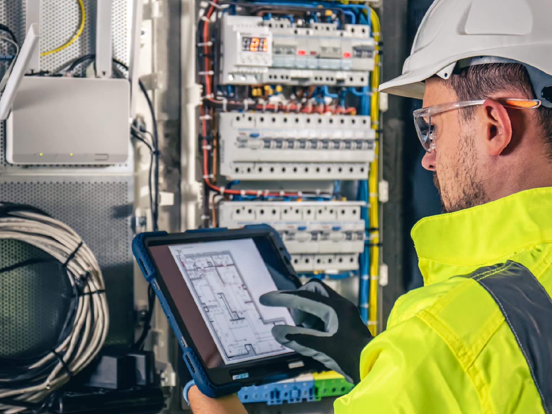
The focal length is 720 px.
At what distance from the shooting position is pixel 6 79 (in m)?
2.13

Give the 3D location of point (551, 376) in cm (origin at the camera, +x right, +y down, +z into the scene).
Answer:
(33, 20, 88)

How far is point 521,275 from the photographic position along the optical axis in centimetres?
95

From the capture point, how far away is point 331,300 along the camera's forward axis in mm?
1642

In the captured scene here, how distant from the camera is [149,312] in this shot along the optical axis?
7.61ft

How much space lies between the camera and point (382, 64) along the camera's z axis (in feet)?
8.71

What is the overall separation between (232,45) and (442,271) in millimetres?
1346

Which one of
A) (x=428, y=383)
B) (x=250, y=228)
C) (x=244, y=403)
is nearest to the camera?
(x=428, y=383)

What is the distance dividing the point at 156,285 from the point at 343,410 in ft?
2.57

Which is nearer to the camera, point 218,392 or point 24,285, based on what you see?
point 218,392

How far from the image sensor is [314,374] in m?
2.46

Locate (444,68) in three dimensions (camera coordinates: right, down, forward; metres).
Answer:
(0.29, -0.24, 1.25)

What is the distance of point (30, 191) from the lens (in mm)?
2199

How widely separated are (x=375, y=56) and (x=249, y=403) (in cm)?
131

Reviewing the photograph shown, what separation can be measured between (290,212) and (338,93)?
1.57 feet

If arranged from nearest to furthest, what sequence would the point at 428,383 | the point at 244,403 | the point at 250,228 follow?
the point at 428,383
the point at 250,228
the point at 244,403

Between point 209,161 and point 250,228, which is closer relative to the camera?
point 250,228

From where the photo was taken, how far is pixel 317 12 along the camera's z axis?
8.31ft

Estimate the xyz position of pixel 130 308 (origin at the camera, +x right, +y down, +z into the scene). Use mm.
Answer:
(-483, 339, 2346)

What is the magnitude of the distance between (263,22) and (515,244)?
155cm

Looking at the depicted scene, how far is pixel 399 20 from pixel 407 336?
202 centimetres

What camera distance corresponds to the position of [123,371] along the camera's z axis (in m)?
2.17

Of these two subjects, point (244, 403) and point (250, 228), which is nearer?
point (250, 228)
